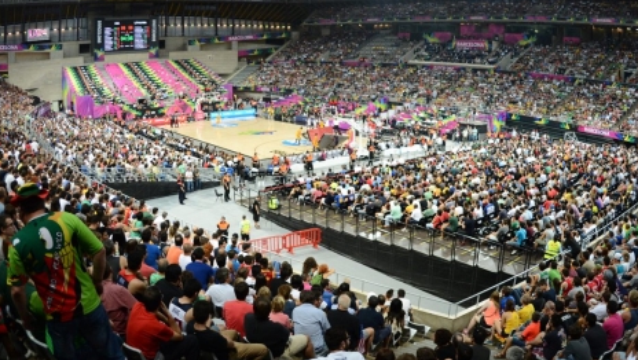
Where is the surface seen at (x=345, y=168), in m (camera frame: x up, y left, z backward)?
(0.54, -1.27, -30.13)

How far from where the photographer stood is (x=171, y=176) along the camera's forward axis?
26849 millimetres

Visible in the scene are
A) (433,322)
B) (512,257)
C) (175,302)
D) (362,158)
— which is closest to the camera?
(175,302)

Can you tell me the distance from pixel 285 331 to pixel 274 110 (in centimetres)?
4610

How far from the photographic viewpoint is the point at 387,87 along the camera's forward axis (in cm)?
5288

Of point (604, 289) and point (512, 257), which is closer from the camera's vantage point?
point (604, 289)

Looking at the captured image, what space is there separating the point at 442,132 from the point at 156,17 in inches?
1369

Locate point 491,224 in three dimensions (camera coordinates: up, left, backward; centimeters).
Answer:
(-125, -484, -1794)

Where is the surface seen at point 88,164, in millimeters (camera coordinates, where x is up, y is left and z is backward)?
(622, 9048, -25837)

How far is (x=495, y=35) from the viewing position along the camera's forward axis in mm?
54498

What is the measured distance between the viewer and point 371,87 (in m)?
53.7

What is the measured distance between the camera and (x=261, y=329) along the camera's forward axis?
20.2 ft

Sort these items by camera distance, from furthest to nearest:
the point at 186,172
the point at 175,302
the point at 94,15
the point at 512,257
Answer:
the point at 94,15 → the point at 186,172 → the point at 512,257 → the point at 175,302

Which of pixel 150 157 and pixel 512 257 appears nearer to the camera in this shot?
pixel 512 257

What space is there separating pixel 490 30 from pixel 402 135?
69.9 ft

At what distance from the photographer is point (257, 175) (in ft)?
93.2

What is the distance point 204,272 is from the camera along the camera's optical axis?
344 inches

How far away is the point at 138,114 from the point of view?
49.4 metres

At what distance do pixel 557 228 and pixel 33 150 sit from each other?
58.2 feet

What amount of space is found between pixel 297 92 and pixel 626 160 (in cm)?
3681

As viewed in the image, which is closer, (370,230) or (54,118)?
(370,230)

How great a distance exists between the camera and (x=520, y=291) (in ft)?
39.1

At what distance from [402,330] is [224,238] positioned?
5481 mm
